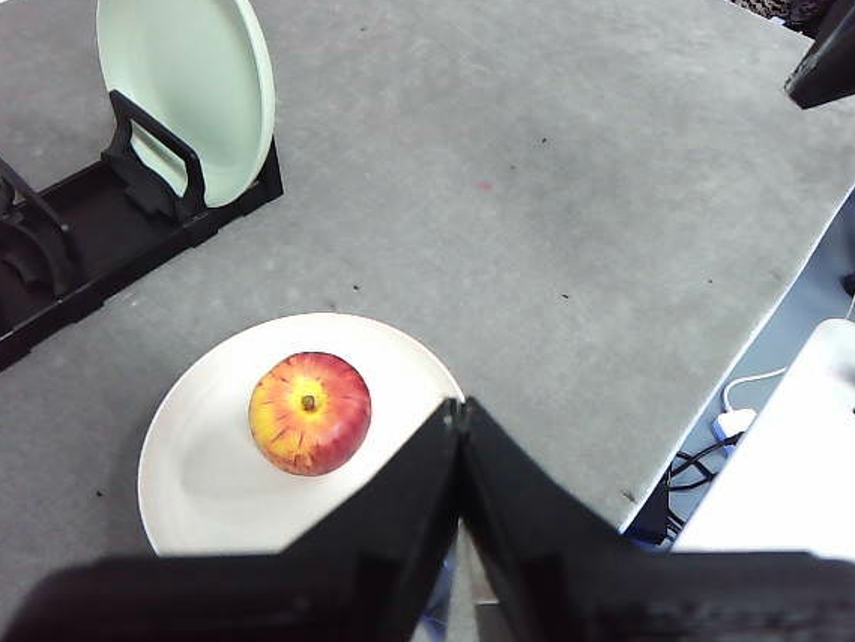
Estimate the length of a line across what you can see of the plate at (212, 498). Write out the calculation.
True size ≈ 19.3 cm
Edges: (146, 529), (397, 330)
Size in pixels = √((397 - 146)² + (529 - 330)²) = 320 px
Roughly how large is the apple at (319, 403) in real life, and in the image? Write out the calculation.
True size ≈ 7.5 cm
Edges: (266, 457), (354, 369)
Size in pixels = √((354 - 266)² + (457 - 369)²) = 124 px
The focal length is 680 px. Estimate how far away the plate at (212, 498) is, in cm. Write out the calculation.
Depth = focal length · true size / size in pixels = 680 · 19.3 / 320 = 41.0 cm
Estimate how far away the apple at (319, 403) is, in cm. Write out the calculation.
Depth = focal length · true size / size in pixels = 680 · 7.5 / 124 = 41.1 cm
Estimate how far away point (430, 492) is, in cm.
9.3
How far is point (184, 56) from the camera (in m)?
0.527
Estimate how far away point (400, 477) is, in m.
0.097
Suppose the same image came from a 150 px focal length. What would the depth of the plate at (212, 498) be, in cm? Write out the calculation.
Depth = focal length · true size / size in pixels = 150 · 19.3 / 320 = 9.0 cm
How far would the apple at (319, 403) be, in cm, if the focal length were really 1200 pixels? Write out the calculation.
Depth = focal length · true size / size in pixels = 1200 · 7.5 / 124 = 72.6 cm
